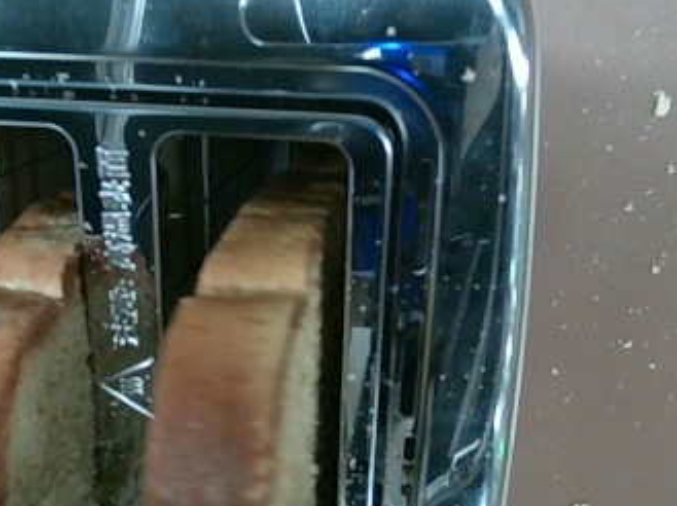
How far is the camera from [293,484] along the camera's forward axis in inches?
4.99

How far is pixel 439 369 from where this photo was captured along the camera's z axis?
151 millimetres

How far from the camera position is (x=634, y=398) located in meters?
0.346

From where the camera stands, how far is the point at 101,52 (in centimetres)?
13.7

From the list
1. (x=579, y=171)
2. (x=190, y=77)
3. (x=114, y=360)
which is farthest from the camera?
(x=579, y=171)

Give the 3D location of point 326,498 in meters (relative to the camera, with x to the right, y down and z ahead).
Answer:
(-0.003, 0.052, 0.166)

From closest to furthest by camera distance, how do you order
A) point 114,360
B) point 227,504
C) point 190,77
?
point 227,504 < point 190,77 < point 114,360

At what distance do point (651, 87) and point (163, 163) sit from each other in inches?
8.66

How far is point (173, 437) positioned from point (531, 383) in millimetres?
260

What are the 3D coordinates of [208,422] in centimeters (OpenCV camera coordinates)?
(-1.9, 2.5, 11.4)

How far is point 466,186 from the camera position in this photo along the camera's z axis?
0.140 m

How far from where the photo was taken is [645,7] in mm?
295

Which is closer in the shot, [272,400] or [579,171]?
[272,400]

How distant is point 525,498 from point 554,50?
20.0 cm

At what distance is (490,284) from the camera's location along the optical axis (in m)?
0.146

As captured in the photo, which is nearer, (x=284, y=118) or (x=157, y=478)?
(x=157, y=478)

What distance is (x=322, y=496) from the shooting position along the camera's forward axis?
6.55 inches

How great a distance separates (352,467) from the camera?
0.161 m

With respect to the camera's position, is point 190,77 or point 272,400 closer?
point 272,400

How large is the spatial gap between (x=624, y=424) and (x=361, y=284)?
0.804 ft

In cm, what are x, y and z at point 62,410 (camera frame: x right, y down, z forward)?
(-5.1, 2.9, 14.5)

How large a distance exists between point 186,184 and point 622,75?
20.5 cm

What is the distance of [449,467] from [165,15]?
0.100 m
